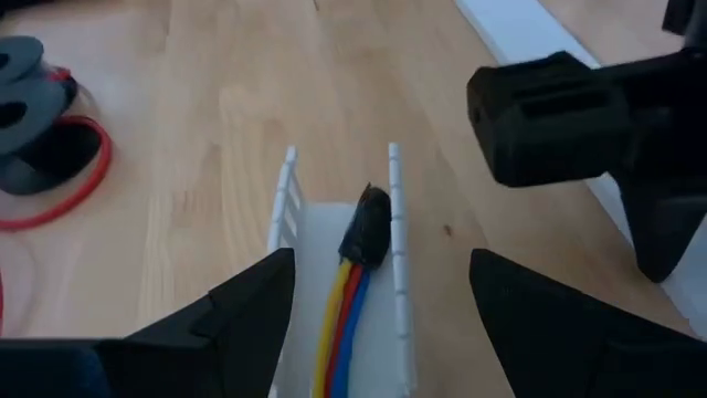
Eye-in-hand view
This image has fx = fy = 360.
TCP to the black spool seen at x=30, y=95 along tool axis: 13.1 cm
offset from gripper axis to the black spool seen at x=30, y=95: left: 21.2 cm, up: 4.2 cm
